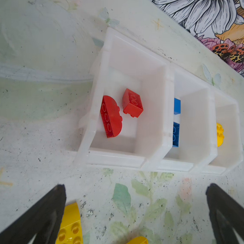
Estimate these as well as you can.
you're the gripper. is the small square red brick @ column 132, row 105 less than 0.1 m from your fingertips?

nope

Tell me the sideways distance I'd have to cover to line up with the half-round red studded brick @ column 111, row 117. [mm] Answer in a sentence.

The left-right offset of the half-round red studded brick @ column 111, row 117 with respect to the end effector is 38 mm to the left.

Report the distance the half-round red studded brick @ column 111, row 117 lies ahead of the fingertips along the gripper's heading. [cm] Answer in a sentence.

The gripper's remaining advance to be level with the half-round red studded brick @ column 111, row 117 is 14.1 cm.

